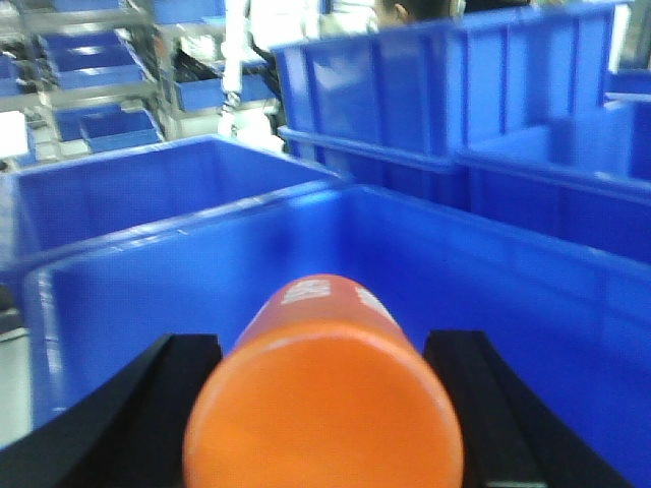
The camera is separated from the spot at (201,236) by 456 mm.
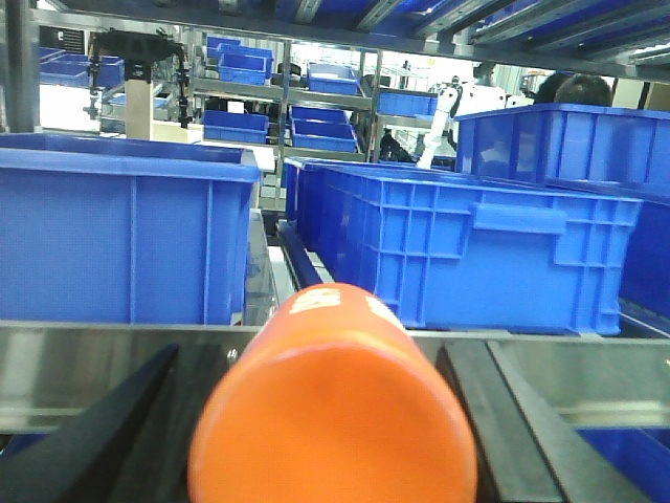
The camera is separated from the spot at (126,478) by 79 mm.
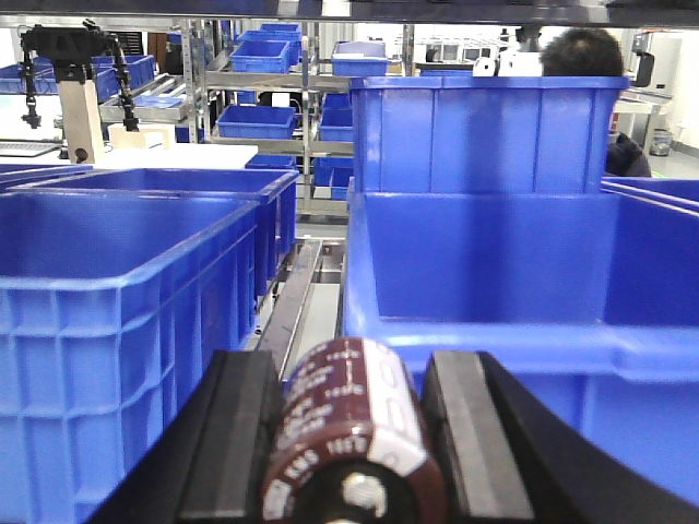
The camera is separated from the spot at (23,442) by 305 mm.
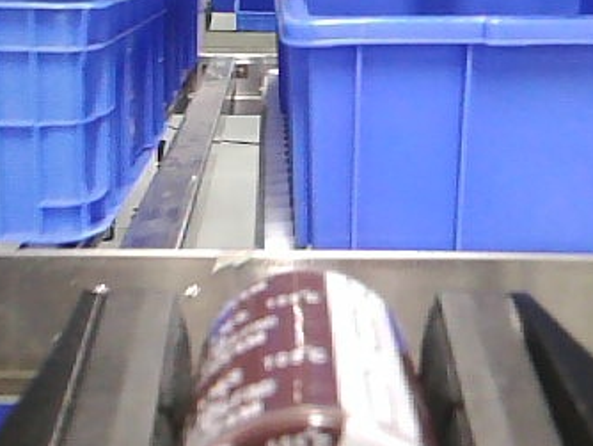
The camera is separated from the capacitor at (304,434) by 86 mm.
